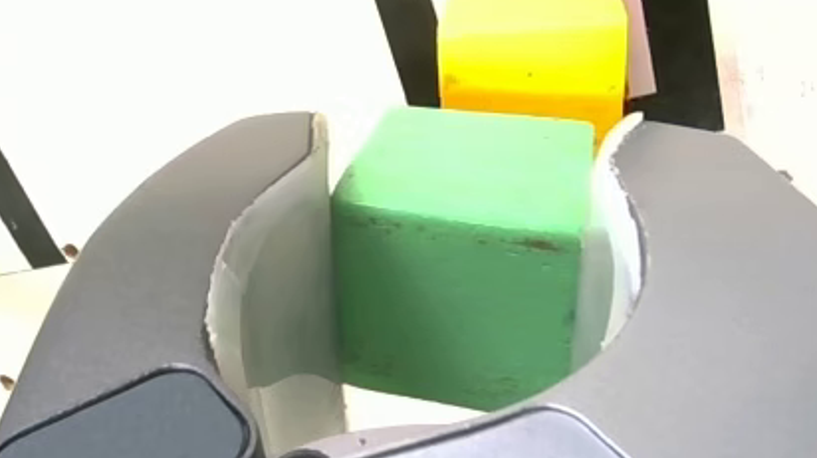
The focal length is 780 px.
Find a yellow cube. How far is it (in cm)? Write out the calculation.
Location: (526, 44)
Edges: (439, 58), (625, 58)
Size in the image = 625 - 439 = 186 px
Physical size ~ 4.0 cm
Distance = focal length * physical size / size in the image = 780 * 4.0 / 186 = 16.8 cm
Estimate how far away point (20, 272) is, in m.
0.352
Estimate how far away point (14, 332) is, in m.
0.374
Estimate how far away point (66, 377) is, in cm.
7.5
